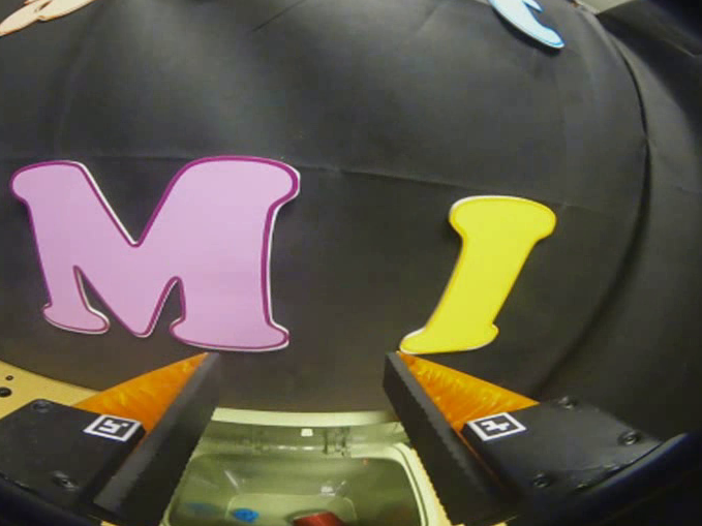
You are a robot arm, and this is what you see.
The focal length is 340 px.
I need the actual distance from the point at (542,419) to the point at (112,203), not the on-screen one. In cm, please. Number only.
39.0
What's the distance from my viewpoint to the point at (66,252)? In cm, please. Number only.
27.9
Find the distance between the point at (397,347) and the camera. In cm, please. Number only.
44.3
So is the point at (542,419) further from the camera than 13 cm, would you say?
No.
